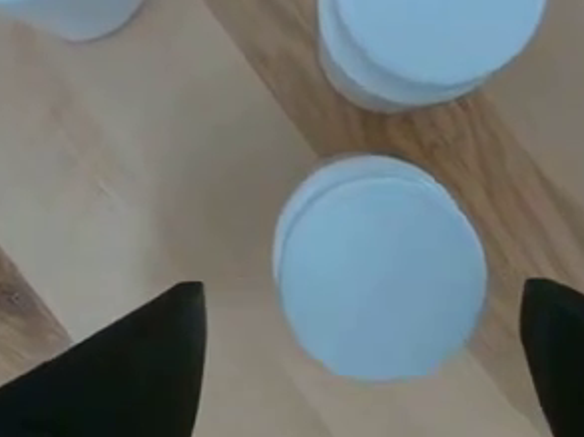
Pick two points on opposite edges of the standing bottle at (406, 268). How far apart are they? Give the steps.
Actual size ~ 3.6 cm
Opposite edges: (274, 268), (485, 268)
Size in the image = 485 - 274 = 211 px
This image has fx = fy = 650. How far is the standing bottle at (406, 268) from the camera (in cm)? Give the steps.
Distance from the camera = focal length * actual size / size in the image = 650 * 3.6 / 211 = 11.1 cm
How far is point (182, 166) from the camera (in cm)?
17.8
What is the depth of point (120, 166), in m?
0.178
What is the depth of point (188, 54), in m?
0.175
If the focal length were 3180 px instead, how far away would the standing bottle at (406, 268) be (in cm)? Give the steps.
Distance from the camera = focal length * actual size / size in the image = 3180 * 3.6 / 211 = 54.3 cm
